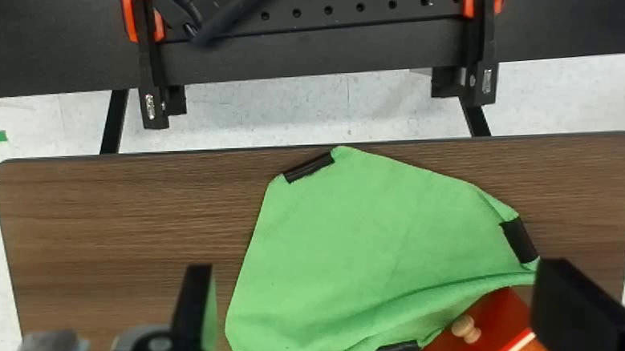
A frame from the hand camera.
> Is the surface at x=210, y=27 at a shallower depth than the surface at x=271, y=281? Yes or no?
Yes.
> What's the camera depth reading for the surface at x=566, y=90?
125.9 centimeters.
> How far is the surface at x=552, y=2 from where the picture was taken?
53.9 centimeters.
> Tell me the distance from the viewpoint to the surface at x=355, y=305.
61.5 centimeters.
> Which is closer to where the photo was taken from, the surface at x=450, y=102 or the surface at x=165, y=214?
The surface at x=165, y=214.
